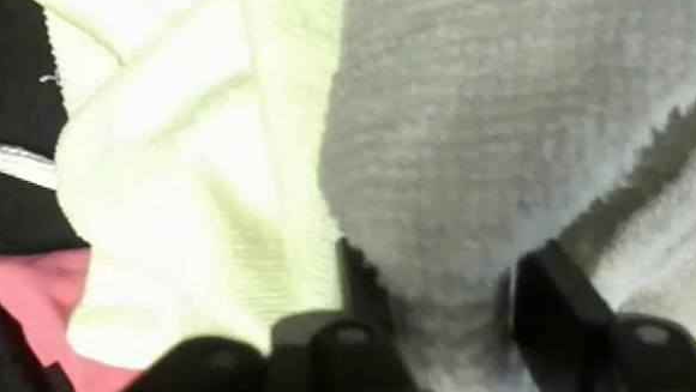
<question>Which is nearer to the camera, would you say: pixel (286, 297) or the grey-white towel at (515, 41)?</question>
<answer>the grey-white towel at (515, 41)</answer>
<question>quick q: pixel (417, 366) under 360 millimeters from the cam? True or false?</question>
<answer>true</answer>
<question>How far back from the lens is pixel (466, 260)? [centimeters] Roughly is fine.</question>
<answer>15 centimeters</answer>
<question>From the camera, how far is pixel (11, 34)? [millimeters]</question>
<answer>378 millimeters</answer>
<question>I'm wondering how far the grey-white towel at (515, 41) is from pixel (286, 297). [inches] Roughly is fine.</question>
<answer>5 inches</answer>
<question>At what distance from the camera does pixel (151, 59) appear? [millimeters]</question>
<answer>285 millimeters</answer>
